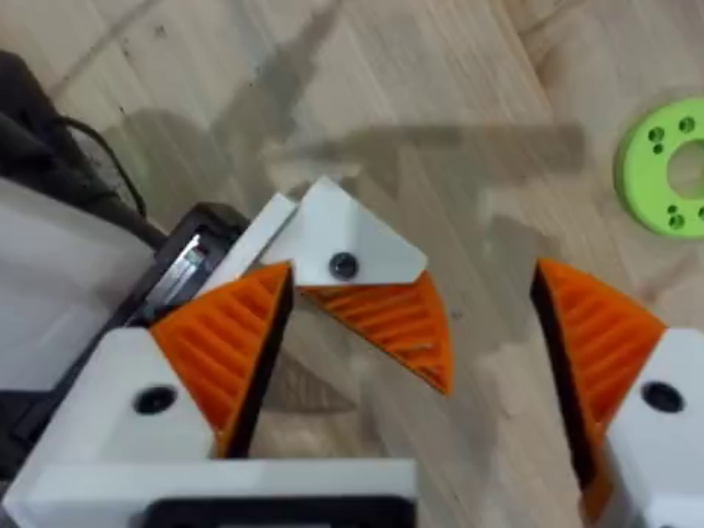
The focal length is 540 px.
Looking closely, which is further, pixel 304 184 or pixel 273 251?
pixel 304 184

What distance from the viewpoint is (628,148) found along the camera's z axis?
321 mm

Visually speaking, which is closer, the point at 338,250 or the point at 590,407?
the point at 590,407

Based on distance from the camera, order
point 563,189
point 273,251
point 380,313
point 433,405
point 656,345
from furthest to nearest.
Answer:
1. point 433,405
2. point 563,189
3. point 380,313
4. point 273,251
5. point 656,345

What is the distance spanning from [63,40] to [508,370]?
370mm

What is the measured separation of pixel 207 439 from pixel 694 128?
0.336m

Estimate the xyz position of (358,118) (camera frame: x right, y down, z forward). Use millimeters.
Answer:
(5, -96, 351)

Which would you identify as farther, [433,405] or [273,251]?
[433,405]

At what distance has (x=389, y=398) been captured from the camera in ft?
1.274

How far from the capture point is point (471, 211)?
35.6 cm

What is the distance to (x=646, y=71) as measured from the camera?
0.327 m

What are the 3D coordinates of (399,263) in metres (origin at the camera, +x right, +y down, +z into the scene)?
(0.018, 0.000, 0.200)

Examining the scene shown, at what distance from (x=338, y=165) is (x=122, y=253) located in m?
0.199

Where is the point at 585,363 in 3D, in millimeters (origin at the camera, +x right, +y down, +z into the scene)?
(57, 24, 126)

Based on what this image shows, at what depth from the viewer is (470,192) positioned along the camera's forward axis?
0.353m

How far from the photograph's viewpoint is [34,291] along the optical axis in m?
0.158

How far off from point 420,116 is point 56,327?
0.250m

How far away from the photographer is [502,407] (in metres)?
0.382

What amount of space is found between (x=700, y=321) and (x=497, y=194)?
0.169 metres

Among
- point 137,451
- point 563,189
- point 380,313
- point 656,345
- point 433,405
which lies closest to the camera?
point 137,451

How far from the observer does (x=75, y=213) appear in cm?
17.3

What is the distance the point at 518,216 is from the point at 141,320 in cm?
25.4

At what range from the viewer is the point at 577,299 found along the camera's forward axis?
0.147 meters
